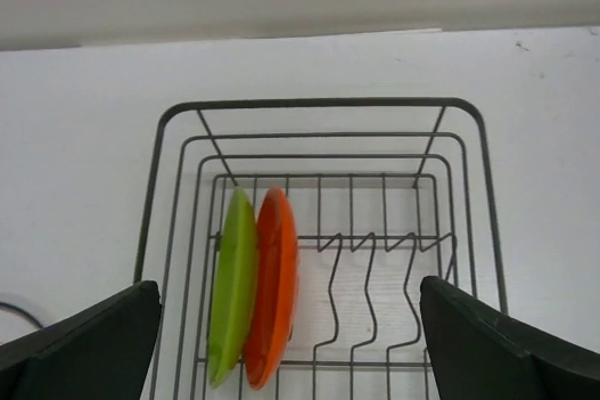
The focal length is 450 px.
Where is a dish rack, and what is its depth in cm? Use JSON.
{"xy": [387, 186], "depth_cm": 43.9}
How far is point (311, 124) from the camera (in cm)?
46.8
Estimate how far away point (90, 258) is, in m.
0.44
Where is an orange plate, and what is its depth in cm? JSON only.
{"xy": [271, 329], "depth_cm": 27.7}
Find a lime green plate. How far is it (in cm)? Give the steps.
Position in the image: (236, 283)
Edges: (221, 383), (248, 198)
Span in the image = √((248 − 221)² + (383 − 198)²) = 187 px
Actual span ≈ 12.7 cm
Depth = focal length × actual span ÷ span in the image = 450 × 12.7 ÷ 187 = 30.6 cm
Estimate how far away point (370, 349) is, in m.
0.39
